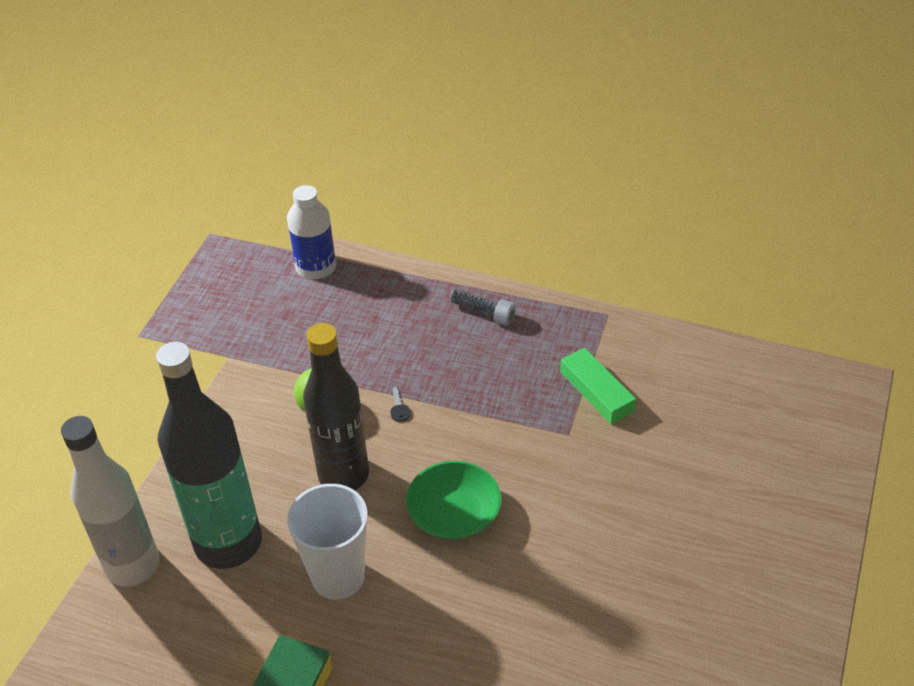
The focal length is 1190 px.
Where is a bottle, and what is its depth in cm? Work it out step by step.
Pixel: (333, 414)
Edge pixels: (305, 411), (360, 403)
Apparent size = sqrt((360 - 305)^2 + (411 - 403)^2) = 56 px
Real size: about 5.9 cm
Distance = focal length * real size / apparent size = 1190 * 5.9 / 56 = 125.4 cm
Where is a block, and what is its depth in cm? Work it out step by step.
Pixel: (598, 386)
Edge pixels: (585, 397), (610, 373)
Apparent size = sqrt((610 - 585)^2 + (397 - 373)^2) = 35 px
Real size: about 4.3 cm
Distance = focal length * real size / apparent size = 1190 * 4.3 / 35 = 146.2 cm
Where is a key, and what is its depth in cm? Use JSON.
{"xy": [399, 408], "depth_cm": 142.9}
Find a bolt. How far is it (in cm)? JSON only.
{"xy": [486, 306], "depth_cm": 152.0}
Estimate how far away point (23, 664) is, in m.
1.212
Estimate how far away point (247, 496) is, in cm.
123.8
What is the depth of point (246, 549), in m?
1.278
